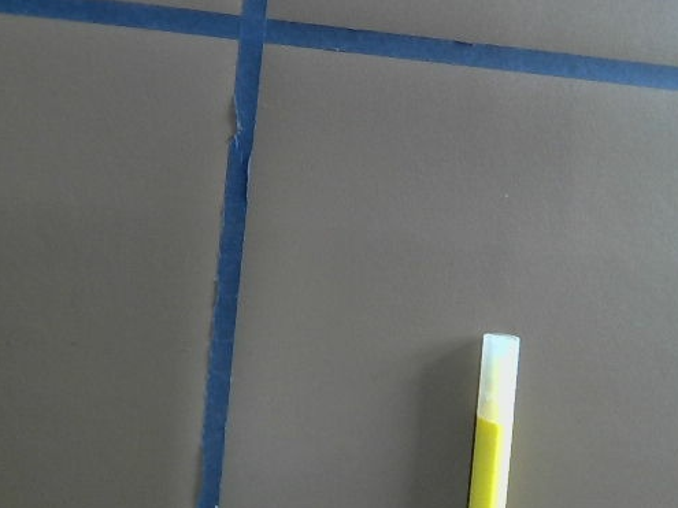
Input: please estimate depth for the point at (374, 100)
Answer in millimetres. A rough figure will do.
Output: Roughly 267 millimeters from the viewpoint.
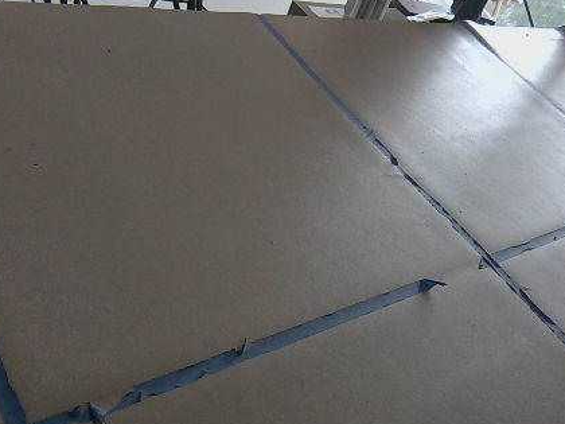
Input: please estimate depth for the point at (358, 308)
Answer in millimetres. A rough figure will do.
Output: Roughly 441 millimeters from the viewpoint.
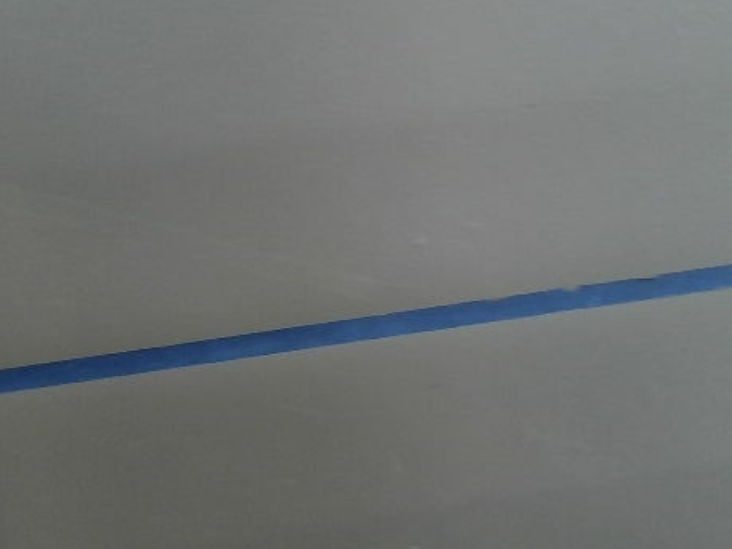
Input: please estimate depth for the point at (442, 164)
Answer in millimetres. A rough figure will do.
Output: Roughly 304 millimeters from the viewpoint.
